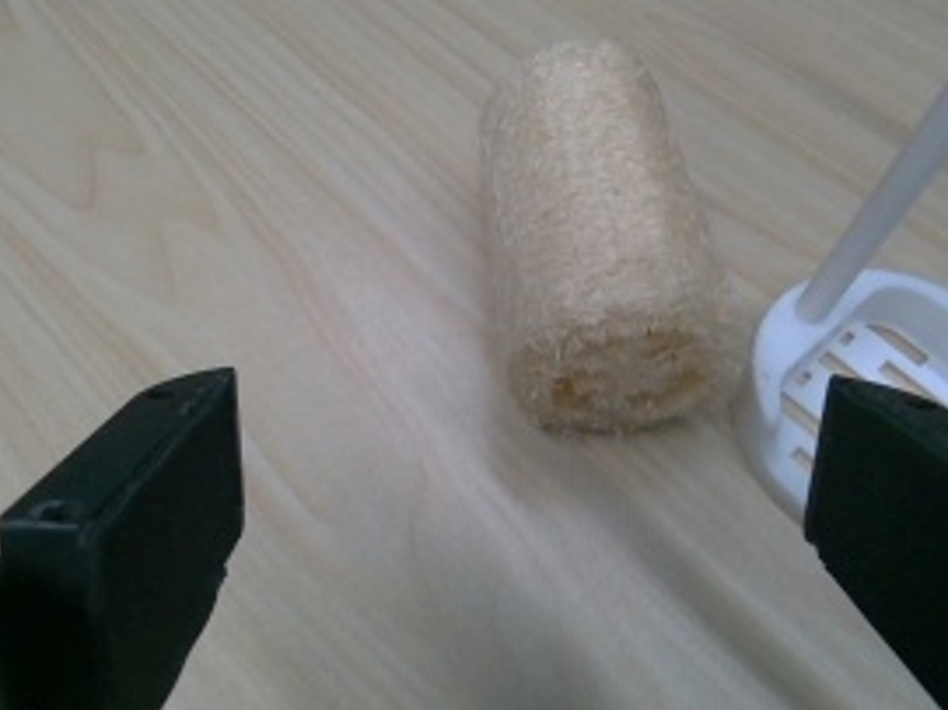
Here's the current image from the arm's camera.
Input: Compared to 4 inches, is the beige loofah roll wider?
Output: No.
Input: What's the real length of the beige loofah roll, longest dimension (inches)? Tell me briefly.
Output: 3.5 inches or so.
